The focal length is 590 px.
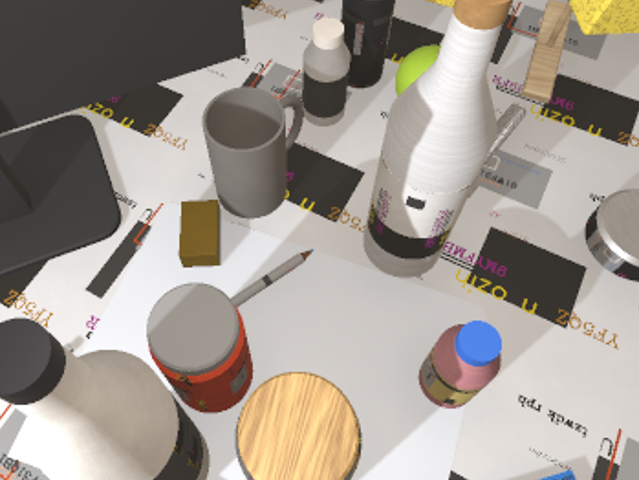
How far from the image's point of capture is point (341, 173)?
626mm

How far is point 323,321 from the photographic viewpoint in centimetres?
54.8

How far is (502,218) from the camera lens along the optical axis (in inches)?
23.88

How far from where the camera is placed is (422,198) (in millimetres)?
447

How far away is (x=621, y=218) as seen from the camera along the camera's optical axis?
0.570 metres

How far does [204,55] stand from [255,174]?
12.5 centimetres

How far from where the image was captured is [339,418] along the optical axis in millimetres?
370

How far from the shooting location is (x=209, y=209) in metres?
0.568

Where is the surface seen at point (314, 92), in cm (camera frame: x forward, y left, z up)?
(60.9, 0.7, 15.4)

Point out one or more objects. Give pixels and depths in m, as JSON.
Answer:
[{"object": "bottle", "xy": [438, 134], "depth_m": 0.394}, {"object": "mug", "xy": [259, 169], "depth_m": 0.523}]

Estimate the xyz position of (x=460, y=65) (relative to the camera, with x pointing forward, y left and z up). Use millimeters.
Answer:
(356, -83, 105)

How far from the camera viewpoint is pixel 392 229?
503 mm
